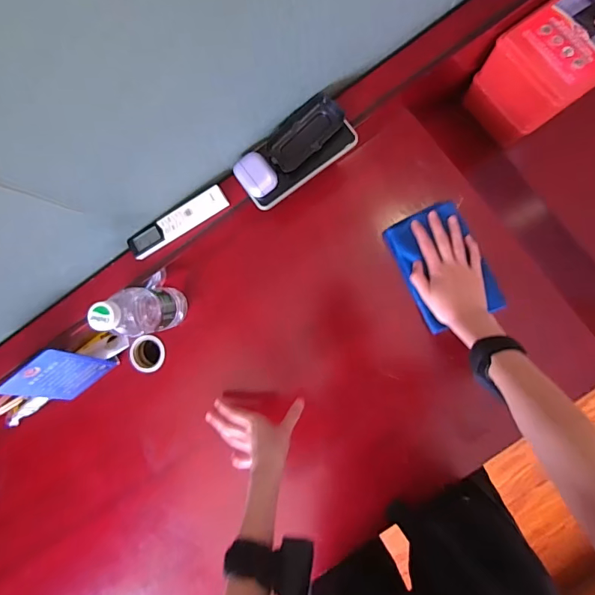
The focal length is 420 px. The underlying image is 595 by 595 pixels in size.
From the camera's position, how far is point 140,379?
2.311 ft

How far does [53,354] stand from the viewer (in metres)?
0.600

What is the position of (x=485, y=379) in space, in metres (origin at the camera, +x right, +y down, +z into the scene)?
(0.227, 0.095, 0.545)

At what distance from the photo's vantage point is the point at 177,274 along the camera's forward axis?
0.692m

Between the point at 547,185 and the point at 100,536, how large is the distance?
151.5cm

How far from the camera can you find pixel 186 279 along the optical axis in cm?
69.3

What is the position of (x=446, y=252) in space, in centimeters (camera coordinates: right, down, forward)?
(22.1, -7.2, 64.5)

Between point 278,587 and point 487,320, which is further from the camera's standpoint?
point 487,320

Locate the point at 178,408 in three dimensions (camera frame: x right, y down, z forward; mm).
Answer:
(-200, 179, 717)

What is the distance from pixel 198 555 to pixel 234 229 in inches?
20.79

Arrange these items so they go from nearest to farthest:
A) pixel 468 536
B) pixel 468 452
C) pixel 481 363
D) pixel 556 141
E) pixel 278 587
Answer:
pixel 278 587 → pixel 481 363 → pixel 468 536 → pixel 468 452 → pixel 556 141

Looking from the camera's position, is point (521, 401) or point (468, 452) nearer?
point (521, 401)

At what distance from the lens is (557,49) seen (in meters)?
0.586

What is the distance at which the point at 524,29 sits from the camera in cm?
59.3

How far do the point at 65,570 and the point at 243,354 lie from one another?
0.444 metres

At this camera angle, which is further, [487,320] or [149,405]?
[149,405]

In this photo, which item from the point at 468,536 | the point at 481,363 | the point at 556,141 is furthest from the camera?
the point at 556,141

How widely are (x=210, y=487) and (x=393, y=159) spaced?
611 mm

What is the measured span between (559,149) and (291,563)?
1386mm

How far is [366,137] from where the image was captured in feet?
2.157

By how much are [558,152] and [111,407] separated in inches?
56.27

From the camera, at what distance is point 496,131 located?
0.757 meters

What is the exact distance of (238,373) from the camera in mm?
742
